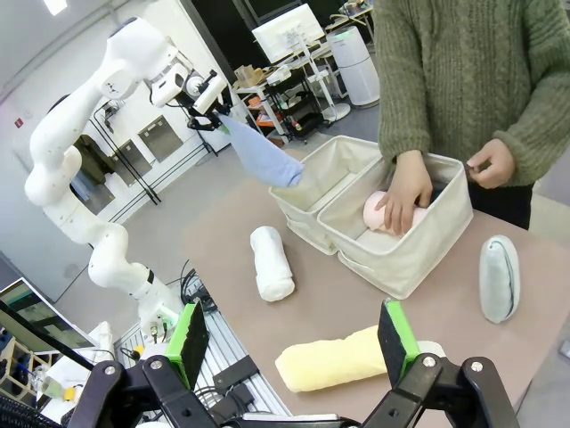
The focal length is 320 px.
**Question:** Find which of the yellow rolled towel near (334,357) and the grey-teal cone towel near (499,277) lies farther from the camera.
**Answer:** The farther one is the yellow rolled towel.

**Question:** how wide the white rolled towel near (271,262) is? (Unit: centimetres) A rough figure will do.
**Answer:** Just about 8 centimeters.

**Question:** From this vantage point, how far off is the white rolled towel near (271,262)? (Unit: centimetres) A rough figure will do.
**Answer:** 76 centimeters from the camera.

